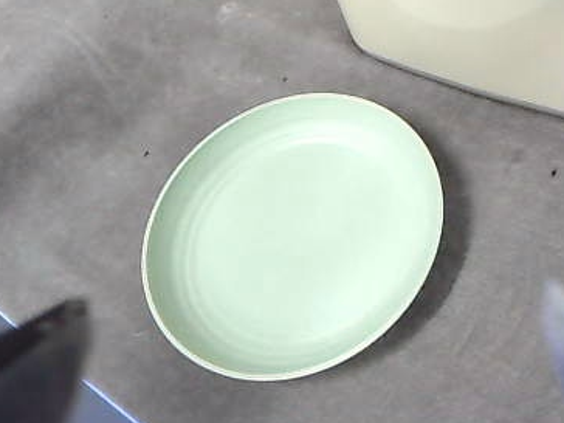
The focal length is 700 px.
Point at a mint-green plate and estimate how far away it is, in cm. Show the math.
Pixel: (293, 231)
Edge pixels: (179, 350), (405, 124)
Size in pixels = sqrt((405 - 179)^2 + (350 - 124)^2) = 320 px
True size ≈ 19.7 cm
Distance from the camera = focal length * true size / size in pixels = 700 * 19.7 / 320 = 43.1 cm
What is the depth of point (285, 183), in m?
0.477
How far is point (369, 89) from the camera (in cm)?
50.4
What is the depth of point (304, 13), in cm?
56.7
